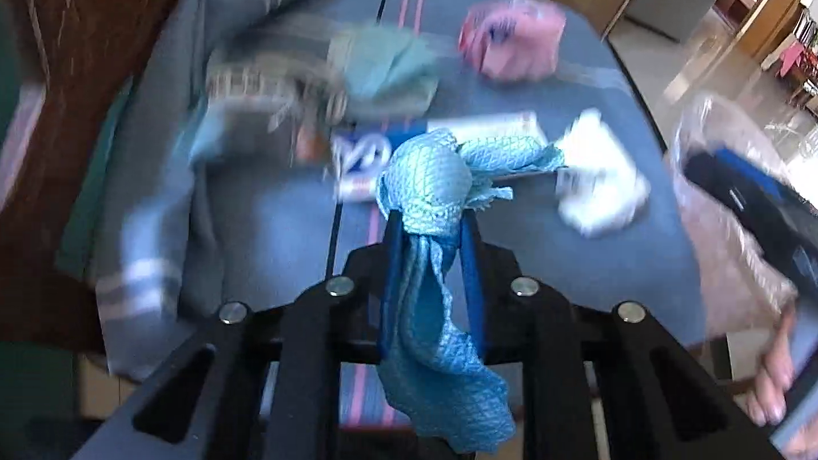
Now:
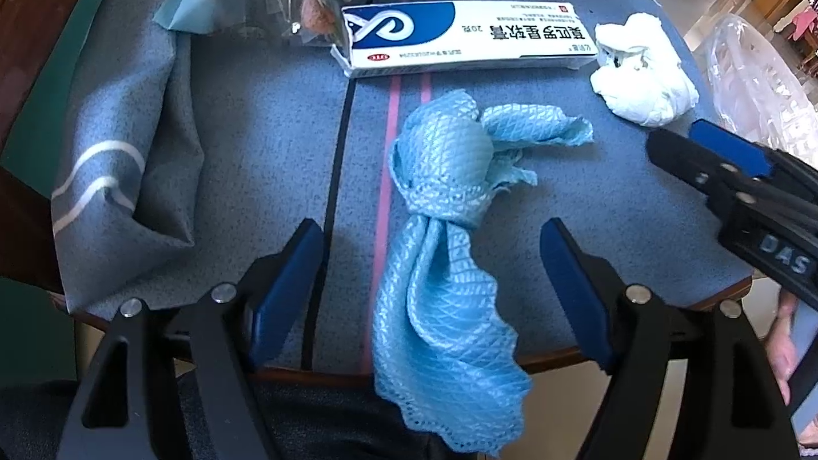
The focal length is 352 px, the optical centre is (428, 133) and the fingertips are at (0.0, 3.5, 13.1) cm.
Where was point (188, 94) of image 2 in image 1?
[208, 213]
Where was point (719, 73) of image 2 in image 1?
[680, 156]
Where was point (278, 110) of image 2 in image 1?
[280, 224]
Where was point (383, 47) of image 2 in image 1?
[365, 171]
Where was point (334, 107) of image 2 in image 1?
[326, 223]
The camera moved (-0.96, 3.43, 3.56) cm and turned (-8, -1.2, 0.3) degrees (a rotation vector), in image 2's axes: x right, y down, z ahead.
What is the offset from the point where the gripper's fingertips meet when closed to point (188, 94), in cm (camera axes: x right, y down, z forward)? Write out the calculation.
In image 1: (208, 213)
Lens distortion: too large to triangulate
Depth ≈ 11.5 cm
Right of the camera ≈ -9.5 cm
Down from the camera ≈ -1.5 cm
Offset = (right, down, depth) − fingertips = (-9.5, -1.5, 11.5) − (0.0, 3.5, 13.1) = (-9.5, -5.0, -1.6) cm
Between the fingers? no
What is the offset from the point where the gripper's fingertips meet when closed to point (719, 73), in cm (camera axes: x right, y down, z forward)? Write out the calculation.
In image 1: (680, 156)
Lens distortion: too large to triangulate
Depth ≈ 20.8 cm
Right of the camera ≈ 23.5 cm
Down from the camera ≈ -4.8 cm
Offset = (right, down, depth) − fingertips = (23.5, -4.8, 20.8) − (0.0, 3.5, 13.1) = (23.5, -8.3, 7.7) cm
Between the fingers? no
